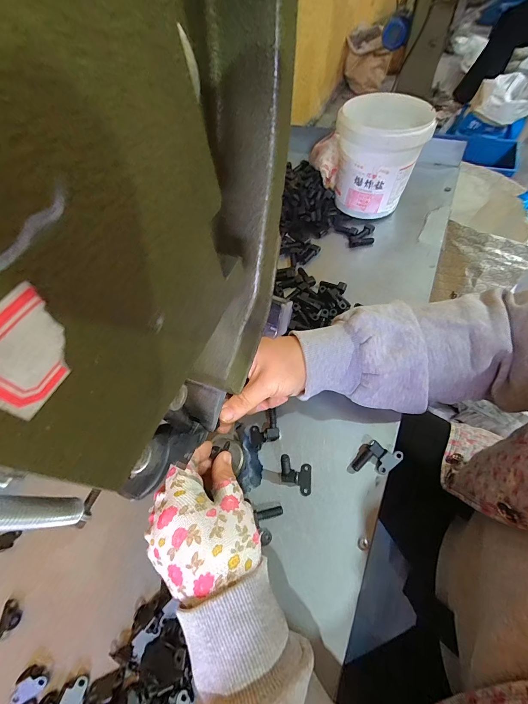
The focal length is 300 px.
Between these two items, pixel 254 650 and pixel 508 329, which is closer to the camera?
pixel 254 650

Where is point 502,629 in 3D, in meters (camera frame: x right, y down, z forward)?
(0.165, 0.193, 0.209)

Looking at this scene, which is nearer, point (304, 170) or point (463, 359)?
point (463, 359)

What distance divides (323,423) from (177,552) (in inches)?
7.40

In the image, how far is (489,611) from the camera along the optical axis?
0.228 m

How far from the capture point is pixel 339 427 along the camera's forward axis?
1.072 ft

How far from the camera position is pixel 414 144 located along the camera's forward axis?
38.1 cm

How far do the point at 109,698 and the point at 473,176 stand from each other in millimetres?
1096

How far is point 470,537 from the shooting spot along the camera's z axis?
31.5 cm

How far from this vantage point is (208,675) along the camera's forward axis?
0.176 m

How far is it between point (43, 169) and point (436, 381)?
32.3cm

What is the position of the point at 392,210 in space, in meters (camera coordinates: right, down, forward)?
(0.201, -0.220, 0.470)

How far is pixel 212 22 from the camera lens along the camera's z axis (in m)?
0.106

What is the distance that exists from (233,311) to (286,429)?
0.205 metres

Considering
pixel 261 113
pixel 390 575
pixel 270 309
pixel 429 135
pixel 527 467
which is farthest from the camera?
pixel 390 575

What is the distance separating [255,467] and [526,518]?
0.226m

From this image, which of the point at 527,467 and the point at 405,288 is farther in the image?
the point at 405,288

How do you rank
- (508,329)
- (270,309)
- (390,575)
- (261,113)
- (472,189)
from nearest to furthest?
(261,113)
(270,309)
(508,329)
(390,575)
(472,189)

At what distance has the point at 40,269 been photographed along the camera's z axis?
0.053 m

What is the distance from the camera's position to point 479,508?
0.280 metres

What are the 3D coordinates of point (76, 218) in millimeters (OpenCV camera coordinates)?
(-35, -25, 56)

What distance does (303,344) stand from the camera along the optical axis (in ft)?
0.925

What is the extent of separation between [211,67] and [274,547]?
0.333 meters
